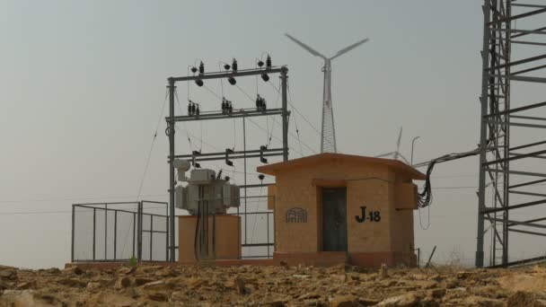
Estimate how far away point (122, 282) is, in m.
14.117
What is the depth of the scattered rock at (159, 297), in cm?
1214.8
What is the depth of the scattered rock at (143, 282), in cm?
1437.5
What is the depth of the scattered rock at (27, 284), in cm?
1371.9
